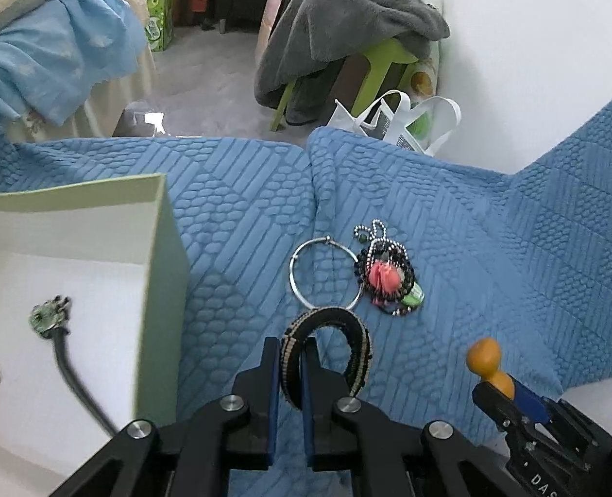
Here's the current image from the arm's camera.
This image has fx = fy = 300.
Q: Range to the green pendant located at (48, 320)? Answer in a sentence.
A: The camera is separated from the green pendant located at (48, 320) by 15.9 cm.
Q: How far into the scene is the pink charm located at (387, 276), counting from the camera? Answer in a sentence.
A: In this image, the depth of the pink charm located at (387, 276) is roughly 23.1 cm.
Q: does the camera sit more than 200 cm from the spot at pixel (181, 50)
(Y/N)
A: N
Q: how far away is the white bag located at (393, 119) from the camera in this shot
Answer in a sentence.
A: From the viewpoint of this photo, the white bag located at (393, 119) is 44.3 cm away.
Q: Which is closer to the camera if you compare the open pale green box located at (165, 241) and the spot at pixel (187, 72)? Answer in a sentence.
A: Between the open pale green box located at (165, 241) and the spot at pixel (187, 72), the one more in the foreground is the open pale green box located at (165, 241).
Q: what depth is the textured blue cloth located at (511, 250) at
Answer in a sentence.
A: From the viewpoint of this photo, the textured blue cloth located at (511, 250) is 34.9 cm away.
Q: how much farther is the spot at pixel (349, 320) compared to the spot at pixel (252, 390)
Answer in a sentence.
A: Along the optical axis, the spot at pixel (349, 320) is offset behind the spot at pixel (252, 390) by 4.3 cm.
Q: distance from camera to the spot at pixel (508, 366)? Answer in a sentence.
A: From the lens, the spot at pixel (508, 366) is about 26.1 cm away.
